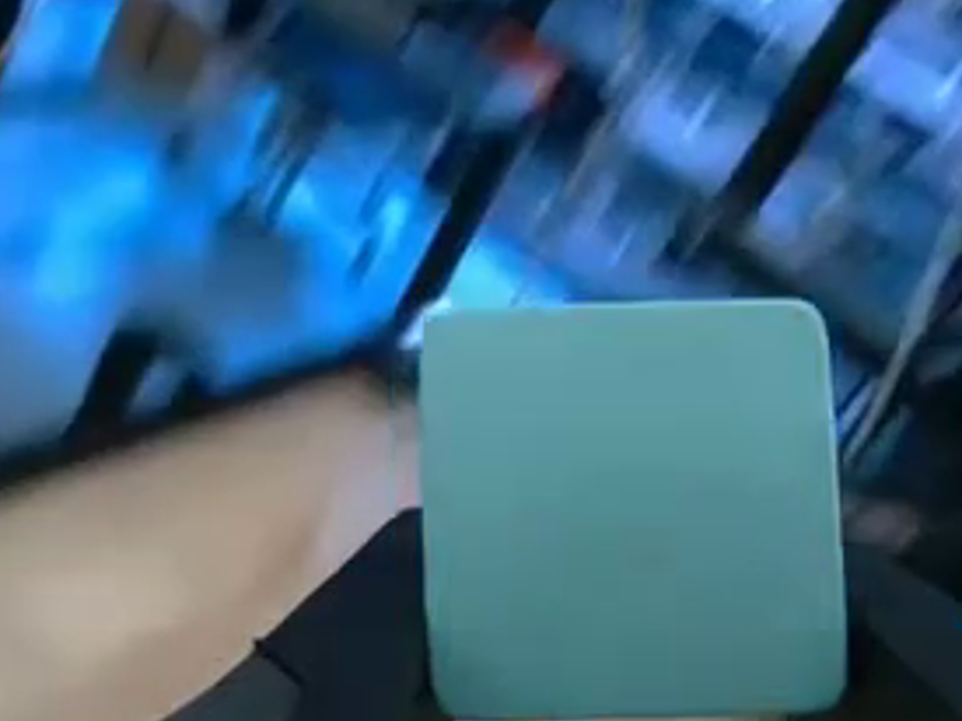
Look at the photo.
> Teleop here, how wide is the teal block near 627,418 so I can set the jaws (cm)? A rough figure will do.
3 cm
> Give me the depth of the teal block near 627,418. Use cm. A rough figure will do.
8 cm
